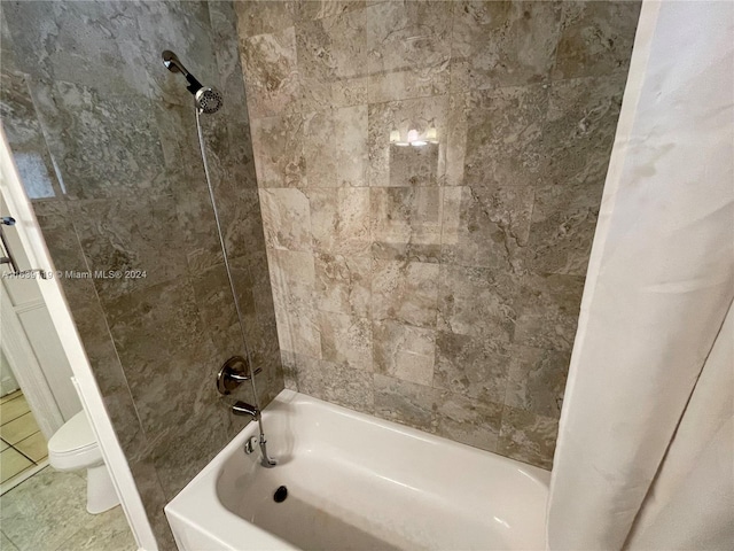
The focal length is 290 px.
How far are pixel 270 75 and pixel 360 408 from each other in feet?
5.07

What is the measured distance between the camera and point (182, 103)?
0.98 metres

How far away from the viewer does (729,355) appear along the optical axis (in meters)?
0.37

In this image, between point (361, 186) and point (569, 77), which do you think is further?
point (361, 186)

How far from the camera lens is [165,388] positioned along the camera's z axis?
3.30ft

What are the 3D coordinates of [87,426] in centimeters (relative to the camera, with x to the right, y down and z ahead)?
(-133, 72, 140)

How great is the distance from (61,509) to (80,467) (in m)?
0.39

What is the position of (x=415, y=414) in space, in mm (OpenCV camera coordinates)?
(226, 646, 1357)

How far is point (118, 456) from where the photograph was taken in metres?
0.92

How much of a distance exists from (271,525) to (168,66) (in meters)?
1.80

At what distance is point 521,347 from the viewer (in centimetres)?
107

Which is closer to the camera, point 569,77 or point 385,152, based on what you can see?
point 569,77

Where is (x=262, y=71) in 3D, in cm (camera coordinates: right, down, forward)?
(-42, -82, 117)

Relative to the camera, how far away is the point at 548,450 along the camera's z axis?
1.16 m

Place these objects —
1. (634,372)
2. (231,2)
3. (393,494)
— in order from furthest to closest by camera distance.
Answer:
(393,494) → (231,2) → (634,372)

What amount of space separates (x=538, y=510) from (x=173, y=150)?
1.85 m

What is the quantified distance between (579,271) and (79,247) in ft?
4.71

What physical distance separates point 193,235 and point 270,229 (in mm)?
368

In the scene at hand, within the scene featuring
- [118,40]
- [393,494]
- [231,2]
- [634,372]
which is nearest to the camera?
[634,372]

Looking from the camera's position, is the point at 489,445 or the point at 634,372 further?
the point at 489,445

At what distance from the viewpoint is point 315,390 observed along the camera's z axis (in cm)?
157

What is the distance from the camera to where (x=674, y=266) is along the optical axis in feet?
1.26

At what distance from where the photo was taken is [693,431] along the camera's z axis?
0.42 metres
